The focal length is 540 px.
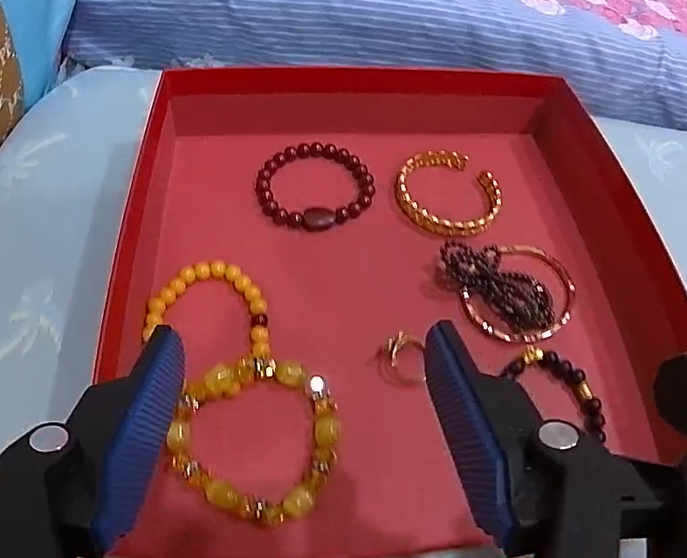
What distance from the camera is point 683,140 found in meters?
0.347

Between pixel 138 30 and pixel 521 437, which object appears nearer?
pixel 521 437

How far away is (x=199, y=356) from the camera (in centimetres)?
22.7

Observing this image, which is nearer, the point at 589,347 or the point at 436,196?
the point at 589,347

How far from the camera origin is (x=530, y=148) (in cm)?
32.3

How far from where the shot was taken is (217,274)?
24.8 centimetres

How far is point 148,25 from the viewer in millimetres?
377

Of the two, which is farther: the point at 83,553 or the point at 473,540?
the point at 473,540

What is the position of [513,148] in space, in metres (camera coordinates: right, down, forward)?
(0.109, -0.079, 0.321)

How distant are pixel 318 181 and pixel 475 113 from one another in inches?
4.25

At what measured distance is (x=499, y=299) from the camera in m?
0.252

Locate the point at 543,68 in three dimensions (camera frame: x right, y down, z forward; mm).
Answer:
(158, -157, 373)

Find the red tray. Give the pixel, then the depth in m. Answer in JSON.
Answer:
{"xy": [606, 222], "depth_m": 0.263}

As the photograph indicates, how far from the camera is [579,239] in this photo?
28.3cm

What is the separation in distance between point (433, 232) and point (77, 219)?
0.626 ft

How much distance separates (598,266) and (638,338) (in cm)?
4.9

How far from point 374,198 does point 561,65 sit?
0.210m

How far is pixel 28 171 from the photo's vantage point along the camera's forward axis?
276 mm
